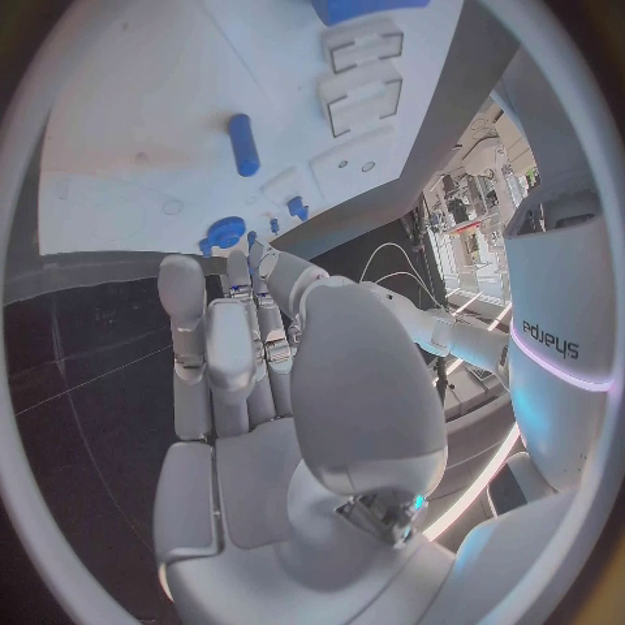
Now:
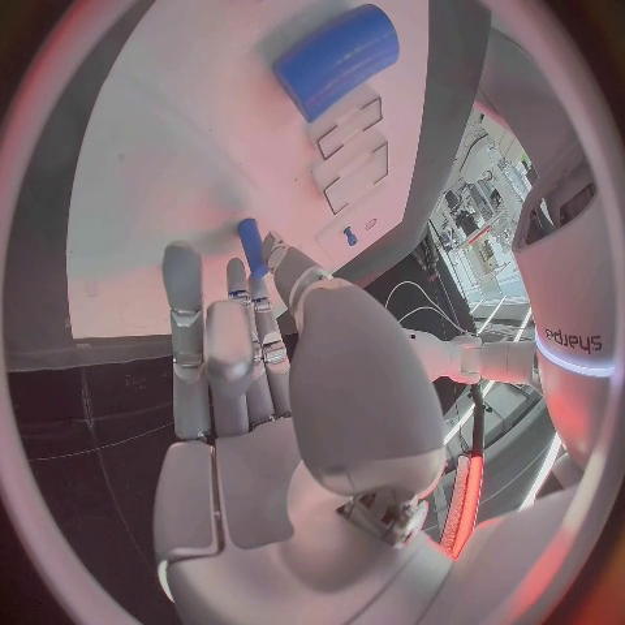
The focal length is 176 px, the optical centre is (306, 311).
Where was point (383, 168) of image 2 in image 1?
[392, 106]
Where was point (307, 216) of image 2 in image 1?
[305, 135]
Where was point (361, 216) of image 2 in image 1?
[360, 154]
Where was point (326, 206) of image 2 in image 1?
[327, 126]
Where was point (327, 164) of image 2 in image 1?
[336, 80]
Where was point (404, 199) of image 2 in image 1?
[405, 154]
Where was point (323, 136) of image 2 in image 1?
[338, 48]
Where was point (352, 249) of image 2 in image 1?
[345, 190]
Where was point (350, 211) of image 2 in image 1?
[351, 144]
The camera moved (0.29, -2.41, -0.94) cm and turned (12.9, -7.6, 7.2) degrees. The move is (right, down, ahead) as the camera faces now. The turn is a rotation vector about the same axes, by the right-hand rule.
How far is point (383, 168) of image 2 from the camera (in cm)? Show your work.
In image 1: (392, 106)
Lens distortion: too large to triangulate
Depth by eye: about 13.8 cm
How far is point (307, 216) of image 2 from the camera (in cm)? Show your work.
In image 1: (305, 135)
Lens distortion: too large to triangulate
Depth by eye: about 18.3 cm
